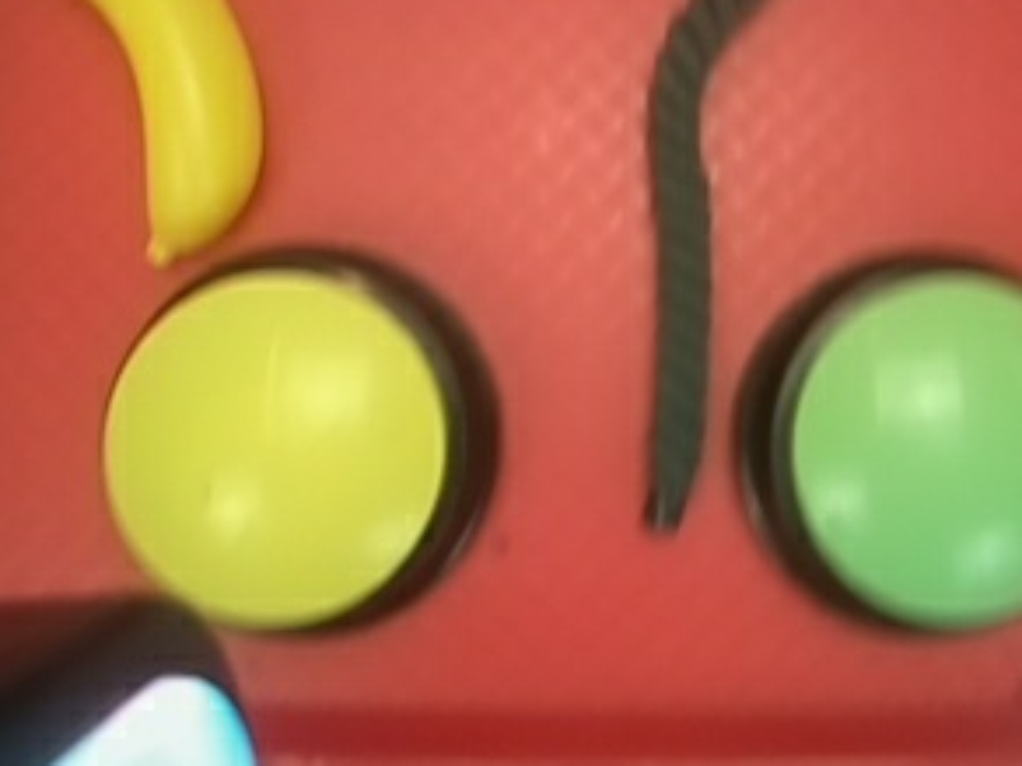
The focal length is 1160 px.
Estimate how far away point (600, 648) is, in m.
0.262
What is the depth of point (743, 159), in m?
0.278
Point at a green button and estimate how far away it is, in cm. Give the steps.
Position in the image: (953, 449)
Edge pixels: (943, 270), (961, 627)
Size in the image = √((961 - 943)² + (627 - 270)²) = 357 px
Actual size ≈ 7.5 cm
Depth = focal length × actual size / size in the image = 1160 × 7.5 / 357 = 24.4 cm
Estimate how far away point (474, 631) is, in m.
0.261
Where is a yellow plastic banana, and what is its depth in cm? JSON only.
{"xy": [180, 71], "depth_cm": 25.4}
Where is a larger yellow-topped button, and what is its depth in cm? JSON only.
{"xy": [278, 449], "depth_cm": 23.2}
